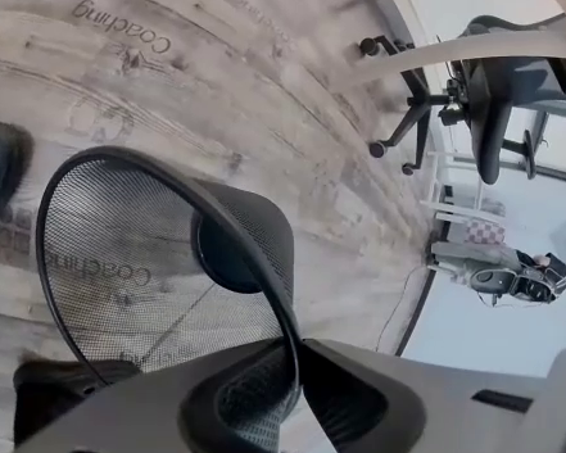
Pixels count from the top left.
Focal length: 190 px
(1) Give me the range from the camera to point (444, 284).
A. 83.4 inches
B. 57.7 inches
C. 120.4 inches
Solution: A. 83.4 inches
(2) From the camera's viewpoint, is point (444, 234) closer in than point (334, 78)?
A. No
B. Yes
Solution: A. No
(3) Point (249, 139): more than 7 inches from the lens or not?
A. Yes
B. No
Solution: A. Yes
